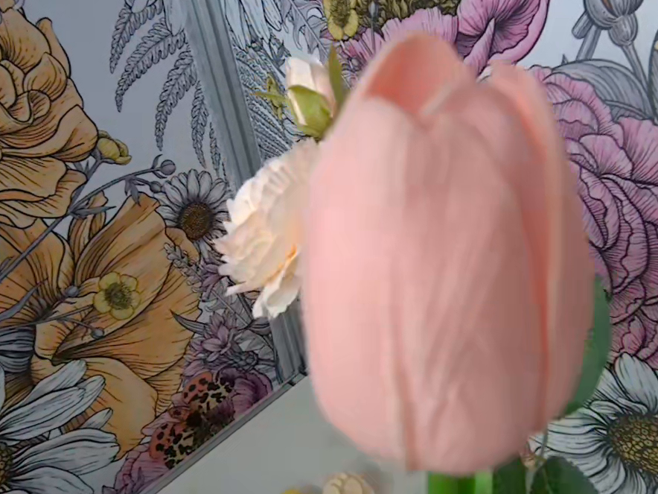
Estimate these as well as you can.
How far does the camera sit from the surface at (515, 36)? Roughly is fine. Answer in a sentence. The surface at (515, 36) is at a depth of 17 in.
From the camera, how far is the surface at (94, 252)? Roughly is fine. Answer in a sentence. The surface at (94, 252) lies at roughly 28 in from the camera.
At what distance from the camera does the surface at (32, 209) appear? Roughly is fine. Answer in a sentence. Relative to the camera, the surface at (32, 209) sits at a depth of 26 in.
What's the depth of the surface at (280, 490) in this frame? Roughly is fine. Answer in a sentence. The image puts the surface at (280, 490) at a depth of 27 in.
